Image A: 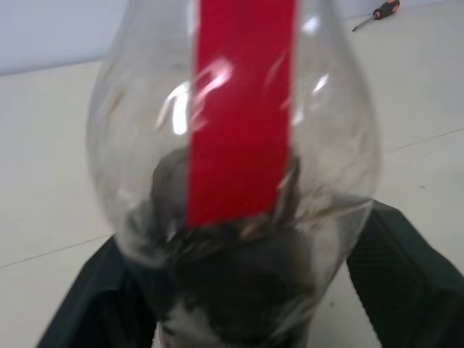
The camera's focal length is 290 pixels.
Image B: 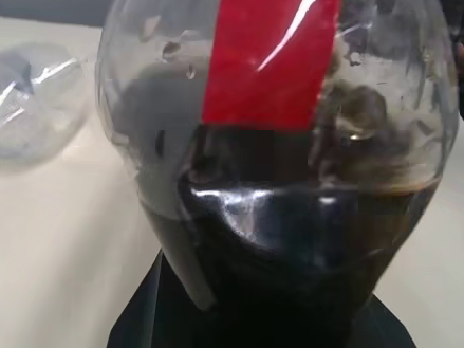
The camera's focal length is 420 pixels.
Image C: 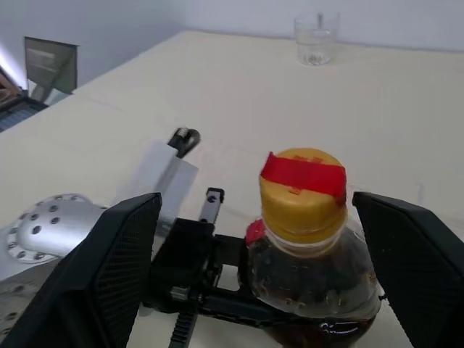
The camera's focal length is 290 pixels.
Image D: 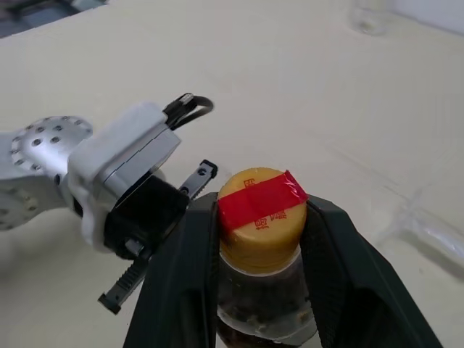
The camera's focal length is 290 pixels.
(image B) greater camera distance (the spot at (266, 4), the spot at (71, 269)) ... the spot at (71, 269)
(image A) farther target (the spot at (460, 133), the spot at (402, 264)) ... the spot at (460, 133)
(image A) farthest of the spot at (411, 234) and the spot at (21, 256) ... the spot at (21, 256)
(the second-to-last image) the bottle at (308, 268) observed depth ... 0.10 meters
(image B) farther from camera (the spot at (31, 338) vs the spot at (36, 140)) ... the spot at (36, 140)
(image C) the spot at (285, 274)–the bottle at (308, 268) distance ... 0.01 meters
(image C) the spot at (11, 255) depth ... 0.17 meters
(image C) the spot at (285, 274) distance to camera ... 0.10 meters
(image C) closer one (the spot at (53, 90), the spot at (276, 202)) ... the spot at (276, 202)
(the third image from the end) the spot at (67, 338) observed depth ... 0.17 meters
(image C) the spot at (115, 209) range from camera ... 0.08 meters
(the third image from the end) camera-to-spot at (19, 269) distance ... 0.20 meters
